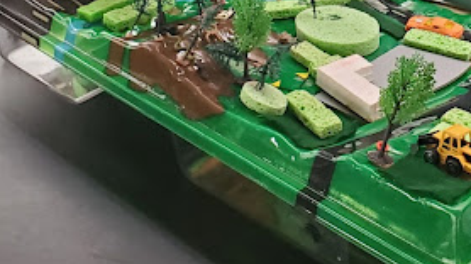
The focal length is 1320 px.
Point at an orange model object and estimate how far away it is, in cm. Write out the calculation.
Position in the image: (436, 26)
Opposite edges: (409, 21), (465, 29)
Size in pixels = sqrt((465 - 409)^2 + (29 - 21)^2) = 57 px
Physical size: about 5.9 cm
Distance = focal length * physical size / size in pixels = 1320 * 5.9 / 57 = 136.6 cm
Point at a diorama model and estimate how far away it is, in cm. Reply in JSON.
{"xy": [388, 60], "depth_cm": 132.8}
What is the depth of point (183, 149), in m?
1.276
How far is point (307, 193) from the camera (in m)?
1.174
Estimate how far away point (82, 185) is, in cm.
125.4
